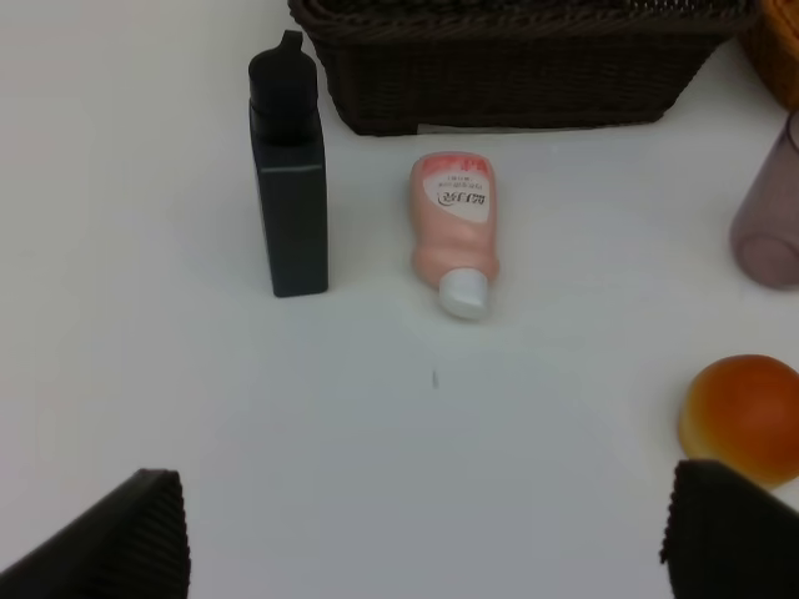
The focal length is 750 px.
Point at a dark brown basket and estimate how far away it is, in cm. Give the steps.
Position in the image: (524, 75)
Opposite edges: (325, 68), (699, 68)
Apparent size = 699 - 325 = 374 px
Real size ~ 24.7 cm
Depth = focal length * real size / apparent size = 750 * 24.7 / 374 = 49.5 cm
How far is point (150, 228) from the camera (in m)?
0.47
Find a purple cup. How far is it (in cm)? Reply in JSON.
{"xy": [768, 206], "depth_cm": 45.0}
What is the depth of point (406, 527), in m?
0.37
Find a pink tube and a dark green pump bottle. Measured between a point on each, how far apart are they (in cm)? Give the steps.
Pink tube: pixel (456, 230), depth ~ 44.5 cm
Dark green pump bottle: pixel (290, 187), depth ~ 37.5 cm
Difference across the image ~ 8.8 cm
Depth difference = 44.5 - 37.5 = 7.0 cm
Straight-line distance = sqrt(difference across the image**2 + depth difference**2) = sqrt(8.8**2 + 7.0**2) = 11.2 cm
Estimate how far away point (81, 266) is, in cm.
44.9
